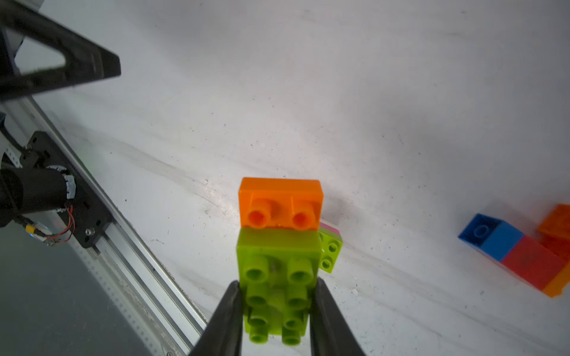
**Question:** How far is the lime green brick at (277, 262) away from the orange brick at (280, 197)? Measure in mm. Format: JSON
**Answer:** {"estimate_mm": 24}

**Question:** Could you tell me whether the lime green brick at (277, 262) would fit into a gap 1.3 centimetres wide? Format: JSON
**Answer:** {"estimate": false}

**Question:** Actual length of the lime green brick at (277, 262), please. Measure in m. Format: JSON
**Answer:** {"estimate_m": 0.048}

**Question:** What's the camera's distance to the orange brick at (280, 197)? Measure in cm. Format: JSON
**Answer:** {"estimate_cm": 7.9}

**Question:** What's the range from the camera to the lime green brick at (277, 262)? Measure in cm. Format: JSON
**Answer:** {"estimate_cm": 8.0}

